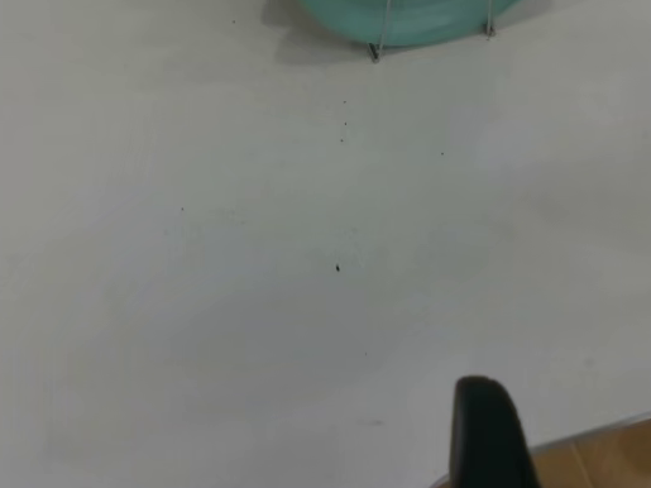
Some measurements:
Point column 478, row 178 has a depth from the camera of 45.8 centimetres.
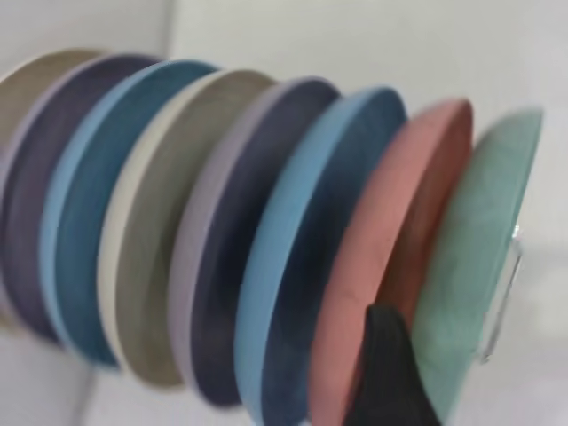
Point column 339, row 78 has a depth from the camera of 40.6 centimetres.
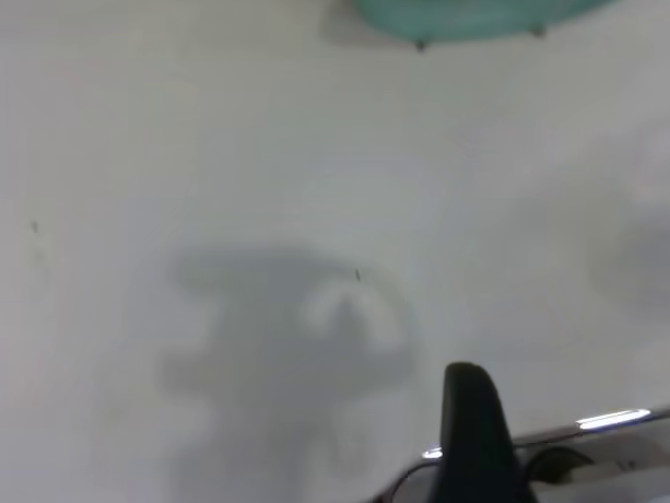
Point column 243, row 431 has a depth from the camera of 41.5 centimetres.
